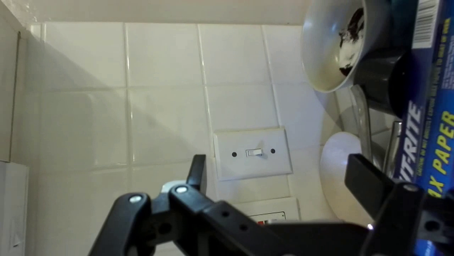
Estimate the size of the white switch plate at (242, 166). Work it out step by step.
Real size ≈ 11.4 cm
Opposite edges: (215, 156), (288, 149)
Apparent size = √((288 - 215)² + (156 - 149)²) = 73 px
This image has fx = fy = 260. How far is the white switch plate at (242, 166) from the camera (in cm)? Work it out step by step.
Depth = focal length × real size / apparent size = 260 × 11.4 / 73 = 40.6 cm
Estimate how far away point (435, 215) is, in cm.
11.1
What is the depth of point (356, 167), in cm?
14.7
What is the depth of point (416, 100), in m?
0.229
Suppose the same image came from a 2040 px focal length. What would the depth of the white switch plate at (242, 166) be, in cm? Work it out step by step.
Depth = focal length × real size / apparent size = 2040 × 11.4 / 73 = 318.6 cm
